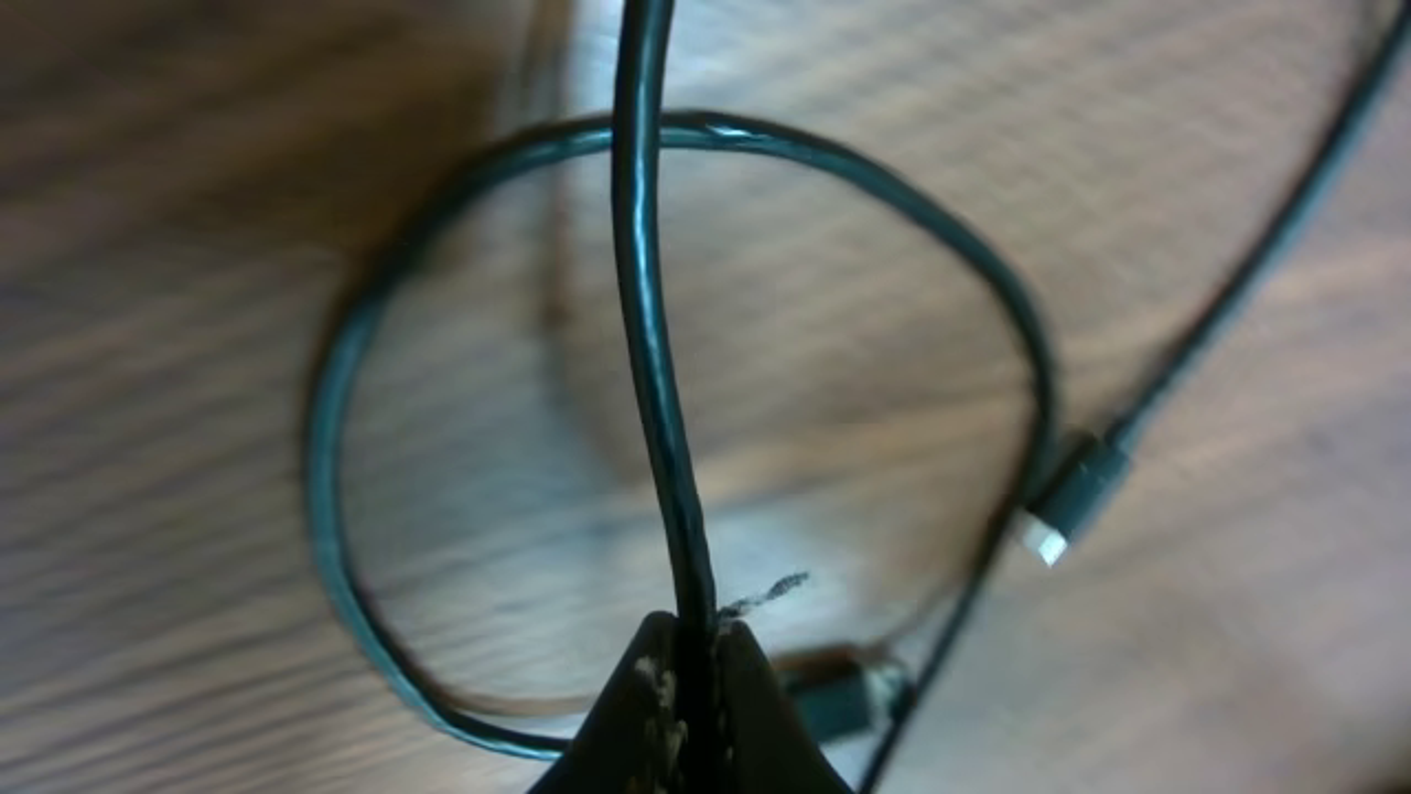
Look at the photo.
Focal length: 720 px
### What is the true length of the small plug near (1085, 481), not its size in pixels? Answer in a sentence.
Lengthwise, the small plug near (1085, 481) comes in at around 32 mm.

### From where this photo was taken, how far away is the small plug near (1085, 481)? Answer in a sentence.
The distance between the camera and the small plug near (1085, 481) comes out to 166 mm.

